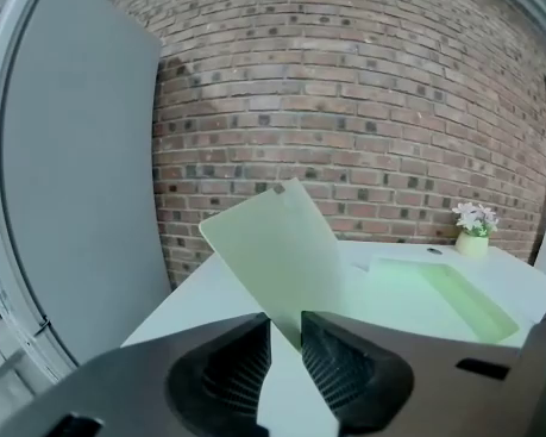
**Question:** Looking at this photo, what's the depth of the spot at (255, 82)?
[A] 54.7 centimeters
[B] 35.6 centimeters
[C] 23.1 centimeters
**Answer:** [A]

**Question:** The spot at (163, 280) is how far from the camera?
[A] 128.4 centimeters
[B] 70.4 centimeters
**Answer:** [B]

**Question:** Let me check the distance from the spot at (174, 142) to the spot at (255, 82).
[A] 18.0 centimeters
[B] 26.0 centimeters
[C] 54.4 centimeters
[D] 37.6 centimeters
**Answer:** [D]

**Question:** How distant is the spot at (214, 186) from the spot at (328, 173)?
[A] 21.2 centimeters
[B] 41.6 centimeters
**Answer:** [B]

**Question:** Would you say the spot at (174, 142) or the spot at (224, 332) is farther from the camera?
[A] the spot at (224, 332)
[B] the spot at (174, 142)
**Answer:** [B]

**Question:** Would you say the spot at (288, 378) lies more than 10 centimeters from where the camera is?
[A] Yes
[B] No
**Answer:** [A]

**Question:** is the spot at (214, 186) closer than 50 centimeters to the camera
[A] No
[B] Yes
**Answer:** [A]

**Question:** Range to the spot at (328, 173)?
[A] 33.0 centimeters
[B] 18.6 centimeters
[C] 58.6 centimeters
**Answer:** [C]

